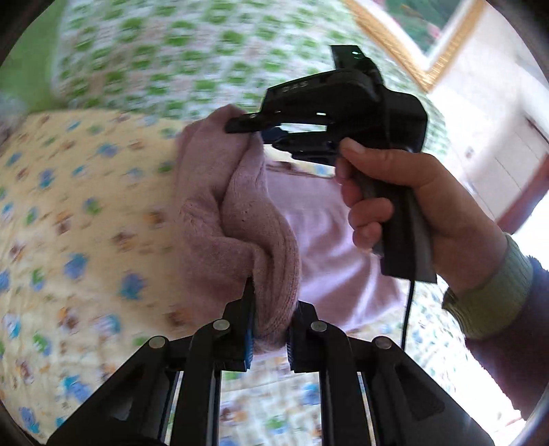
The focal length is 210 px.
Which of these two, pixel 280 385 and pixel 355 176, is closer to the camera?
pixel 355 176

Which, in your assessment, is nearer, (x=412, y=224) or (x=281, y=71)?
(x=412, y=224)

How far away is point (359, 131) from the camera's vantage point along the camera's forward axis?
0.370ft

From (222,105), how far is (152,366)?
14.88 inches

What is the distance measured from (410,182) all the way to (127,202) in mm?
300

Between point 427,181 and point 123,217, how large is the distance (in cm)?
30.4

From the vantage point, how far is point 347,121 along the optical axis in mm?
114

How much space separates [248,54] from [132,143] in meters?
0.233

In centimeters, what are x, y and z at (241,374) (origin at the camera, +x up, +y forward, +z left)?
(-16.6, 20.2, 3.4)

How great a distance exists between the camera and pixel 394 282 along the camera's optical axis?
371 mm

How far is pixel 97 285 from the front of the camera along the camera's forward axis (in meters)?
0.166

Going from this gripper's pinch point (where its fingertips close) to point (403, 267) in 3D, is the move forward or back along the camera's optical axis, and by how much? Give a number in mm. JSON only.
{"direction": "back", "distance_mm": 26}

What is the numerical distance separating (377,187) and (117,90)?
0.400 m

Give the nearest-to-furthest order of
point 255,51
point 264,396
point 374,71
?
point 374,71, point 264,396, point 255,51

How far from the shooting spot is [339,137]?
12.7 centimetres

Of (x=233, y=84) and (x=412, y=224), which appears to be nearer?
(x=412, y=224)

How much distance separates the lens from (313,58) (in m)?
0.273

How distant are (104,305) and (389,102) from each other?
0.296 m

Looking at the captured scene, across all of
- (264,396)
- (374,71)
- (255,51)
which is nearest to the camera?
(374,71)

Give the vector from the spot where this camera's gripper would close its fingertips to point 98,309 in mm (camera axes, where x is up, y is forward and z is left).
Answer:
(-49, 26, 182)

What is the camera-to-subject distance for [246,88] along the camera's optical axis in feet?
0.993

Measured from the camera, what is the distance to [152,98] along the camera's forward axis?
266 mm

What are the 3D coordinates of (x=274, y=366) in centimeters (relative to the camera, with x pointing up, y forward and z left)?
(-16.6, 22.3, -0.4)

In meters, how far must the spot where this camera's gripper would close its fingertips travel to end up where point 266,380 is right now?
0.165

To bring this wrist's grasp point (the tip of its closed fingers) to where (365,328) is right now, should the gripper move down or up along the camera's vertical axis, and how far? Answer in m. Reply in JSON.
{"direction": "down", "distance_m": 0.128}

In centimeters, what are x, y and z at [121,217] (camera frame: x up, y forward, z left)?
(1.7, 21.9, 18.8)

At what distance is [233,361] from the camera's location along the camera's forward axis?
6.5 centimetres
